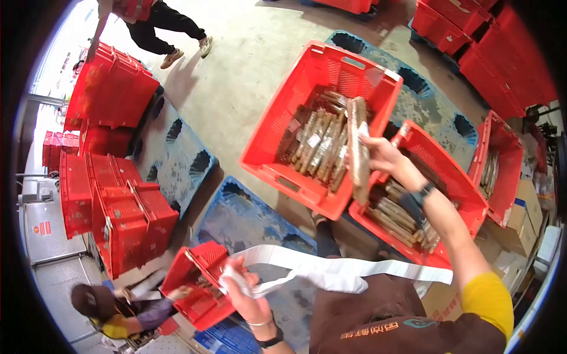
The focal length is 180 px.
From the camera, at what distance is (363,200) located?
1.318 ft

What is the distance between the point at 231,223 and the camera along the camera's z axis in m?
1.05

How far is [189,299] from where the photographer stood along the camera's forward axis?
1010 millimetres

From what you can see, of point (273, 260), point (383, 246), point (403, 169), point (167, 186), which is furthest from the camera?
point (167, 186)

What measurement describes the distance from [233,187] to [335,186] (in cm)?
62.2

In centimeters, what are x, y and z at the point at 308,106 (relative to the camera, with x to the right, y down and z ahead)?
(7.7, -36.9, 88.2)

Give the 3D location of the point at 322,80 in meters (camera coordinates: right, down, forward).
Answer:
(0.155, -0.525, 0.872)

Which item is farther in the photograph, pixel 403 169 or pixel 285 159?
pixel 285 159

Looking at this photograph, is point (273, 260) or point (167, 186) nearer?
point (273, 260)

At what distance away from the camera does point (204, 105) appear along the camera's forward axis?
125.2cm

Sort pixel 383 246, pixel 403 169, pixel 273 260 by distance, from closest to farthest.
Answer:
1. pixel 403 169
2. pixel 273 260
3. pixel 383 246

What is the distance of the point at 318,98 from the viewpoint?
0.91 metres

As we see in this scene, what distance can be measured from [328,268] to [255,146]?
51.2 cm

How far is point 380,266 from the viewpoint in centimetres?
50.9

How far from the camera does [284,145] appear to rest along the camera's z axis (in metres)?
0.87

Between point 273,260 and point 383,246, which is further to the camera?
point 383,246

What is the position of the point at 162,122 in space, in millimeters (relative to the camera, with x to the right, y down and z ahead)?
(-1088, -458, 1162)

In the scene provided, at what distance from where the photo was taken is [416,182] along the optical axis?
336 millimetres

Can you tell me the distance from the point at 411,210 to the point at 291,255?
31.1cm

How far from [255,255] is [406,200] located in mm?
370

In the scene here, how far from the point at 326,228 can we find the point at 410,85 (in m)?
0.98

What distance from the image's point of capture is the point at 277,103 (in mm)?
683

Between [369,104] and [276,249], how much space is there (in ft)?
2.64
